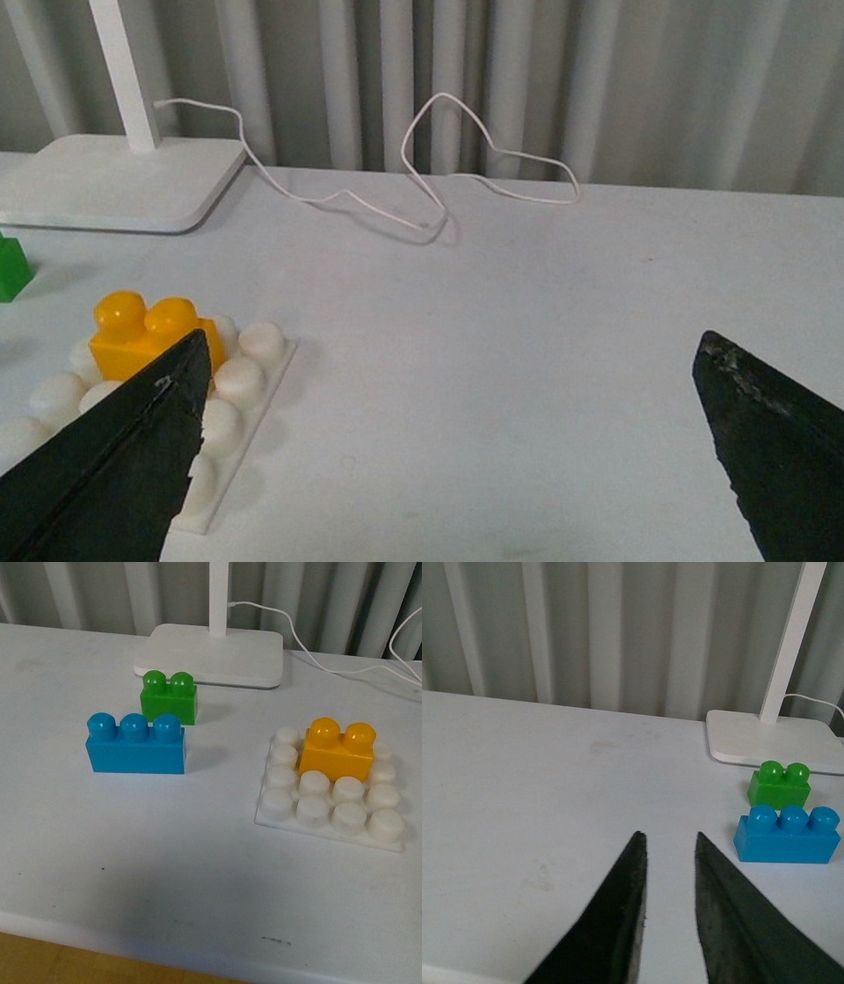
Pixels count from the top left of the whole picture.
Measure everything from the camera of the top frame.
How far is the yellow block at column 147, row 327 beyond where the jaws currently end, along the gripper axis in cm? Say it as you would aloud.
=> sixteen centimetres
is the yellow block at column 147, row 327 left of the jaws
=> yes
